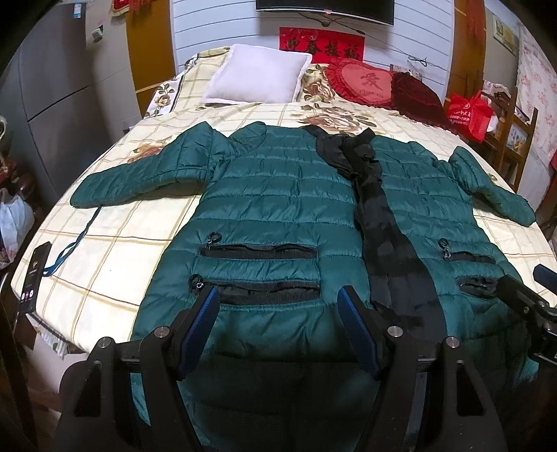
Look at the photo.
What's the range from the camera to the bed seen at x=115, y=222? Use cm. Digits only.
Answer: 28.1
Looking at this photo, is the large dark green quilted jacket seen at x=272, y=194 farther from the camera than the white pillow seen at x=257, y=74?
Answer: no
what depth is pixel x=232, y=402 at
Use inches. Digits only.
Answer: 4.3
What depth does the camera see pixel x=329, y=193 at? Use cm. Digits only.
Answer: 26.6
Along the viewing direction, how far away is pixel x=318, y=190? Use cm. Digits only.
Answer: 26.9
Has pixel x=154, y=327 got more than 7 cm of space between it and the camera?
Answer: yes
